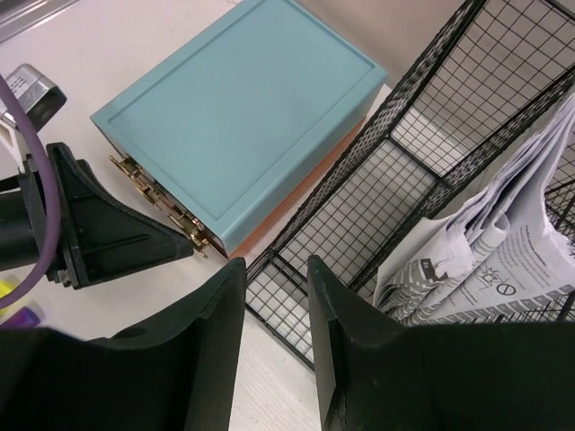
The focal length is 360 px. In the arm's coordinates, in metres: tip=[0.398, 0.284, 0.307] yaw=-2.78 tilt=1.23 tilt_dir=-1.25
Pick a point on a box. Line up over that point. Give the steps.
Box: at (242, 117)
Spot straight below the gripper: (260, 319)
Offset right in the picture ≈ -0.024 m
Offset up in the picture ≈ 0.163 m
Picture right, in the arm's axes = (cos(yaw), sin(yaw)) = (cos(-2.78), sin(-2.78)) = (-0.935, -0.354)
Picture up, in the arm's axes = (-sin(yaw), cos(yaw)) = (0.354, -0.935)
Move = offset right × picture right + offset up × picture up = -0.024 × (-0.935, -0.354) + 0.163 × (0.354, -0.935) = (0.080, -0.144) m
Goal = tip + move = (0.398, 0.284) + (0.080, -0.144) = (0.478, 0.140) m
Distance to move = √(0.080² + (-0.144)²) = 0.165 m
Already lined up (within 0.02 m)? 0.165 ≥ 0.02, so no
